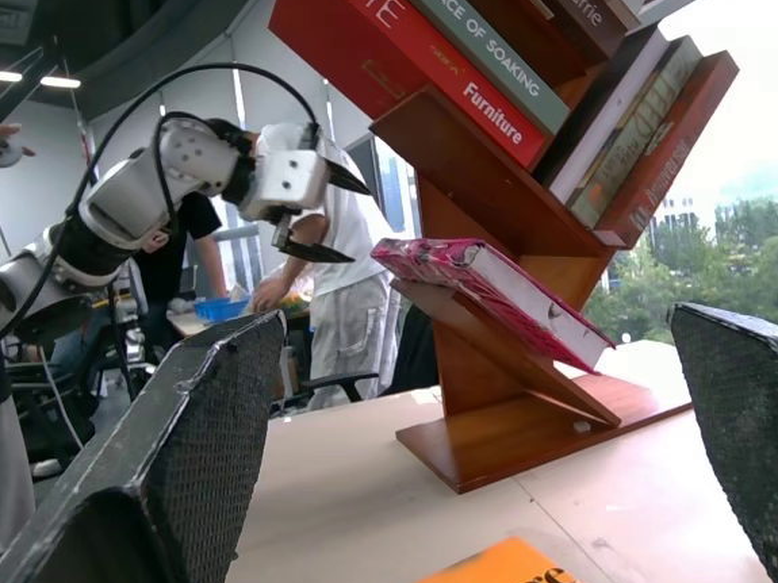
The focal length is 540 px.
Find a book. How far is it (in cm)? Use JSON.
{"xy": [644, 190], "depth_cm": 43.6}
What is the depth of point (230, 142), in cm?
45.0
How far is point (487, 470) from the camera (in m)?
0.446
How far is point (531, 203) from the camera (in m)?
0.459
